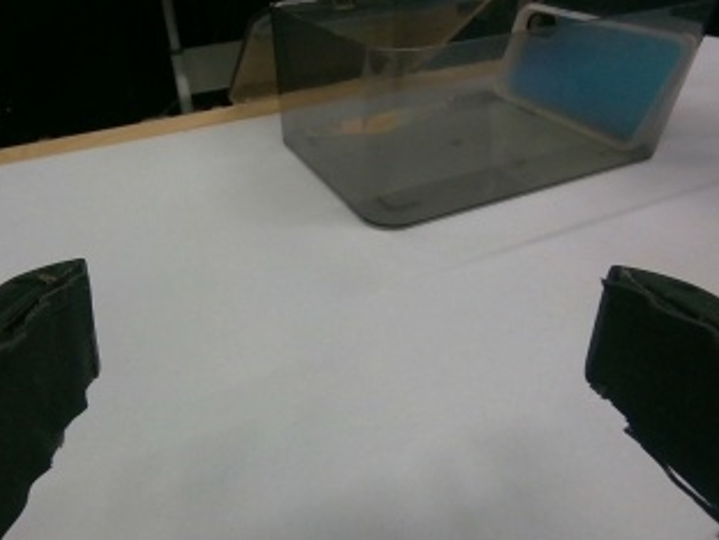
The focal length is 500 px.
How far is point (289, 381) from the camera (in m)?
0.201
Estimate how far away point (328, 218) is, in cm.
29.8
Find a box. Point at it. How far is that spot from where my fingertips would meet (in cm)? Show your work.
Where the fingertips would meet: at (340, 292), depth: about 11.2 cm
Box: at (468, 95), depth: about 24.8 cm
Forward = object depth - fingertip depth = 24.8 - 11.2 = 13.6 cm
Right of the fingertips: about 7.7 cm
Down from the fingertips: about -9.0 cm
Total distance = sqrt(forward^2 + right^2 + down^2) = sqrt(13.6^2 + 7.7^2 + (-9.0)^2) = 18.0 cm
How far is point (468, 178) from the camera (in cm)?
28.0
